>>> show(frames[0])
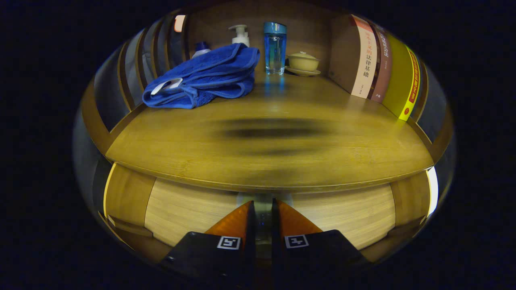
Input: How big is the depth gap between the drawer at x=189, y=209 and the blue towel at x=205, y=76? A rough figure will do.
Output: Approximately 26 millimeters
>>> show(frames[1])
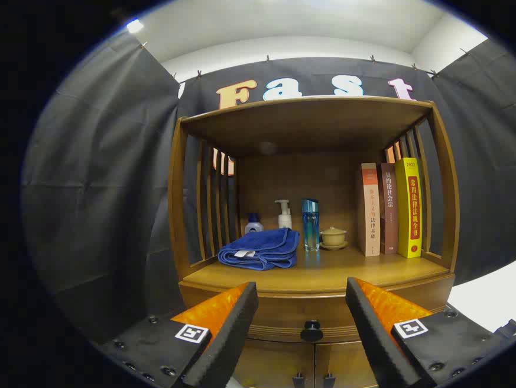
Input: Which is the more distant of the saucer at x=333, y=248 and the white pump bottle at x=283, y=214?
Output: The white pump bottle
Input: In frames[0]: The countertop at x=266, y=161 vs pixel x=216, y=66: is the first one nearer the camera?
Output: Yes
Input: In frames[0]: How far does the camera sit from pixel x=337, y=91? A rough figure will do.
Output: Approximately 201 millimeters
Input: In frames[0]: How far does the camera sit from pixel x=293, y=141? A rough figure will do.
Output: Approximately 102 millimeters
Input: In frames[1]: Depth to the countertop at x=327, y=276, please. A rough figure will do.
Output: Approximately 335 millimeters
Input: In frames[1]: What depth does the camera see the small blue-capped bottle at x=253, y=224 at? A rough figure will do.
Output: Approximately 662 millimeters
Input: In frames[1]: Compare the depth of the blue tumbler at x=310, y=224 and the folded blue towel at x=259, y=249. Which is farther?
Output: The blue tumbler
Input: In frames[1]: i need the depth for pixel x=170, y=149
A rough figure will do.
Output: Approximately 1226 millimeters
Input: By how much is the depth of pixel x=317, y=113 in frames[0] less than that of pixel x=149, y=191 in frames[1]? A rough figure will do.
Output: 886 millimeters
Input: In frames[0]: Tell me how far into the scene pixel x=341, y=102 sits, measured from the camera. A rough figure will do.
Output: Approximately 162 millimeters
